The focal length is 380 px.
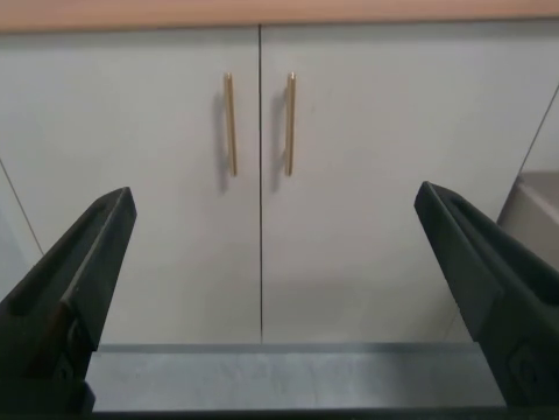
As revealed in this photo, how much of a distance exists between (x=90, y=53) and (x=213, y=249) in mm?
359

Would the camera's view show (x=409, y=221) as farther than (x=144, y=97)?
Yes

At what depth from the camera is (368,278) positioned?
739 mm

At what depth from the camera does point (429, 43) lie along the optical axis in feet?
1.599

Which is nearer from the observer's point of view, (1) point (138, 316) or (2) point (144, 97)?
(2) point (144, 97)

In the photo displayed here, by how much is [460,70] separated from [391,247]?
1.016 feet

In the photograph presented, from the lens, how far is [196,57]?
47.6cm

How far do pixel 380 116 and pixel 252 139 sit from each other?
181 millimetres

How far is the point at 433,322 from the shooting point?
32.80 inches

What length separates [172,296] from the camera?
2.424 feet

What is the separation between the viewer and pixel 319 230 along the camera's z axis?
0.660m

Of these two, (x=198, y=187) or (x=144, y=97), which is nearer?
(x=144, y=97)

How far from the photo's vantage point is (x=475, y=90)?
0.529m

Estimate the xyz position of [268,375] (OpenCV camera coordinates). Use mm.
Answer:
(-27, 390, 895)

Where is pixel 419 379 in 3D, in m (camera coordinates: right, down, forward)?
(0.327, 0.397, 0.910)

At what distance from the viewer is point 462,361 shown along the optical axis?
0.948 m

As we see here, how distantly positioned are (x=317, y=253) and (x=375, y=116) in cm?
26.7
